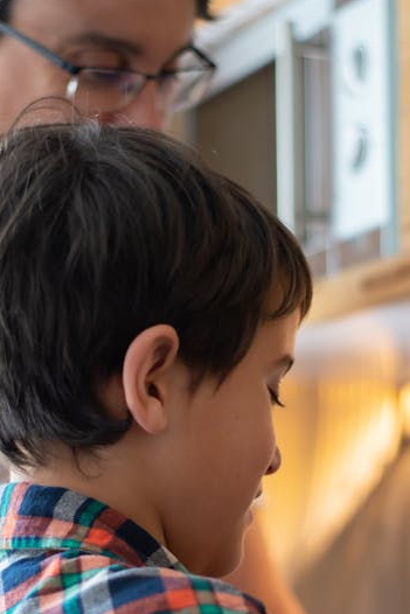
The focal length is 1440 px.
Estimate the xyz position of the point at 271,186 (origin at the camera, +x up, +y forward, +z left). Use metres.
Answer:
(0.15, 1.81, -0.08)

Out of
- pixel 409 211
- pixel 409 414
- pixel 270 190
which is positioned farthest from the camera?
pixel 409 414

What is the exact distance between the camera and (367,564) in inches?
85.2

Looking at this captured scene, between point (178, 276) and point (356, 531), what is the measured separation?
1496 millimetres

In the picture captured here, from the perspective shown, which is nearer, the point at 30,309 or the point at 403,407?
the point at 30,309

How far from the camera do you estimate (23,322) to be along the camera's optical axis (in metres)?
0.75

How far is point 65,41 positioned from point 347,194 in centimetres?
59

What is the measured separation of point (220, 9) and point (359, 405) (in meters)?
0.63

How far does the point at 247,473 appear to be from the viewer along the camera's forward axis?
769mm

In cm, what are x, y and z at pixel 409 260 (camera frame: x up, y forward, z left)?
(5, 144, -20)

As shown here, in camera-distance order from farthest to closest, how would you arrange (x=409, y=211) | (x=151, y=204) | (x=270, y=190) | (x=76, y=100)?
(x=270, y=190)
(x=409, y=211)
(x=76, y=100)
(x=151, y=204)

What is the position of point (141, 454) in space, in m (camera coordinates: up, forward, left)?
(-0.08, 0.76, 0.03)

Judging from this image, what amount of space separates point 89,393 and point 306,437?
1412mm

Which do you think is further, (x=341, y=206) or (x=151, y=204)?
(x=341, y=206)

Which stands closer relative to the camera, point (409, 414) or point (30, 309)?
point (30, 309)

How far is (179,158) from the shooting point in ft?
2.56

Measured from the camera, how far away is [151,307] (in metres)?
0.74

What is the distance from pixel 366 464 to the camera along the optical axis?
215 cm

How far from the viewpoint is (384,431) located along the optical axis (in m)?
2.15

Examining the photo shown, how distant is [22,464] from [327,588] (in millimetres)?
1448

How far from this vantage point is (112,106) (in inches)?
44.2

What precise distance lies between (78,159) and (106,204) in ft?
0.15

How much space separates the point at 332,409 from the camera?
2.15 metres
